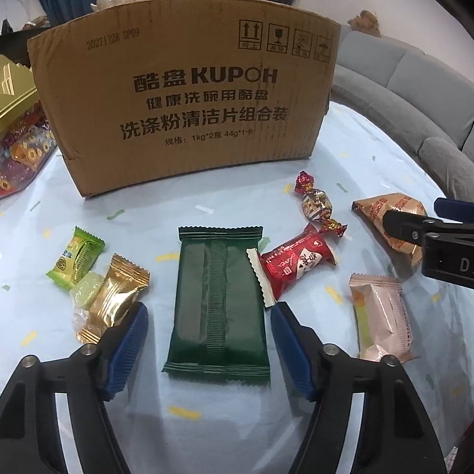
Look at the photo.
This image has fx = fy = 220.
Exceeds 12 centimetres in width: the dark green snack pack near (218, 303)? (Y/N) N
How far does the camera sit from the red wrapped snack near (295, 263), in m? 0.120 metres
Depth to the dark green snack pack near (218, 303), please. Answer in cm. 11.5 centimetres
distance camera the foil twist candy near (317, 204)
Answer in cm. 15.0 centimetres
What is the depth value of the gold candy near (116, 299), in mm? 117 millimetres
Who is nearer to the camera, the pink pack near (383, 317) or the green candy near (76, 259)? The pink pack
